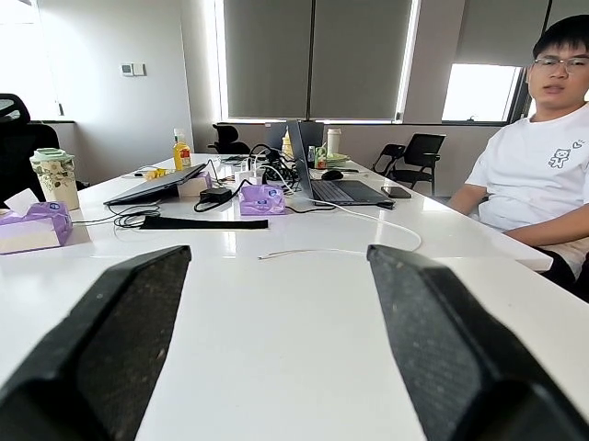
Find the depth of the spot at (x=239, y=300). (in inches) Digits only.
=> 14.6
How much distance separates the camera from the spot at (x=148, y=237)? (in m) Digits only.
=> 0.572
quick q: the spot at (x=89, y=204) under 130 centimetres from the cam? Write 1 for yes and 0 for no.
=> 1
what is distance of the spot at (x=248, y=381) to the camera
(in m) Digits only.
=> 0.258
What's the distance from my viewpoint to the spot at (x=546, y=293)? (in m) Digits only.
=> 0.395
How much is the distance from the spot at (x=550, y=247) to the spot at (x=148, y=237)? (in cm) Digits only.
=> 108.2
